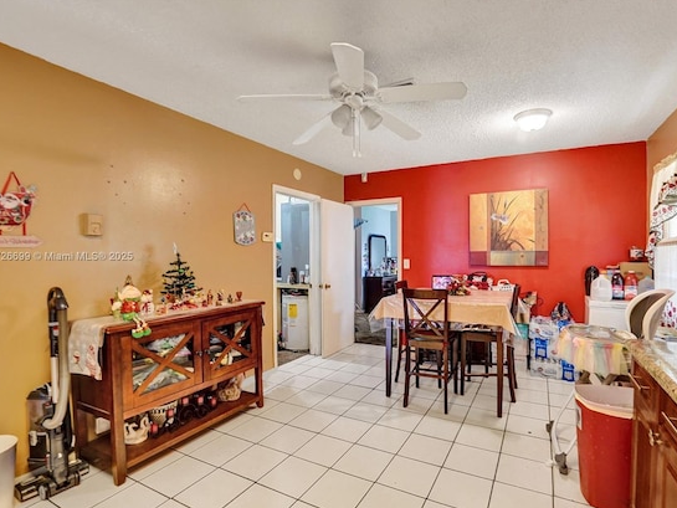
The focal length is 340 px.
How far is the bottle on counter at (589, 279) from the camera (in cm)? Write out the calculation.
Edges: (597, 267), (585, 294)
Actual size ≈ 32.9 cm
Size in the image = sqrt((597 - 585)^2 + (294 - 267)^2) = 30 px
Distance = focal length * actual size / size in the image = 340 * 32.9 / 30 = 372.9 cm
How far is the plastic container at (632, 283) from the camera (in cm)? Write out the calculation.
Edges: (631, 270), (630, 300)
Actual size ≈ 29.4 cm
Size in the image = sqrt((631 - 630)^2 + (300 - 270)^2) = 30 px
Distance = focal length * actual size / size in the image = 340 * 29.4 / 30 = 333.2 cm
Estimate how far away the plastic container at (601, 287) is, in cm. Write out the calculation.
Edges: (601, 274), (601, 300)
Actual size ≈ 26.8 cm
Size in the image = 300 - 274 = 26 px
Distance = focal length * actual size / size in the image = 340 * 26.8 / 26 = 350.5 cm
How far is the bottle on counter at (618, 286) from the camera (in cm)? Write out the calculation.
Edges: (617, 270), (618, 299)
Actual size ≈ 30.2 cm
Size in the image = sqrt((618 - 617)^2 + (299 - 270)^2) = 29 px
Distance = focal length * actual size / size in the image = 340 * 30.2 / 29 = 354.1 cm
